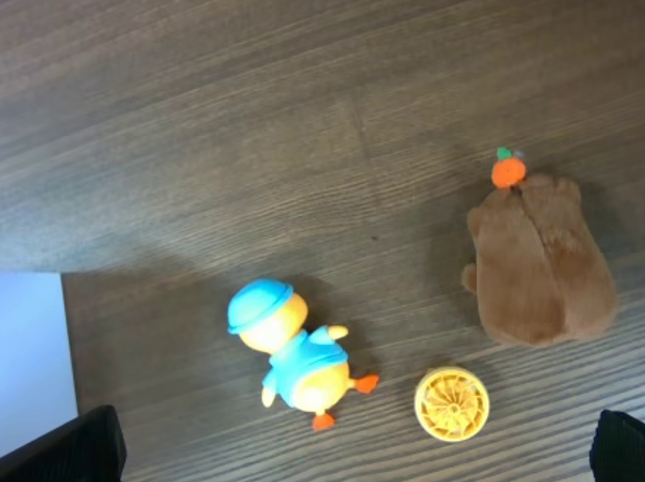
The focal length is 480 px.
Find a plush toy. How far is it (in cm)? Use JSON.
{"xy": [538, 279], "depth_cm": 27.1}
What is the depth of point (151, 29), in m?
0.395
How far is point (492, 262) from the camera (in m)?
0.295
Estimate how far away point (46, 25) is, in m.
0.404
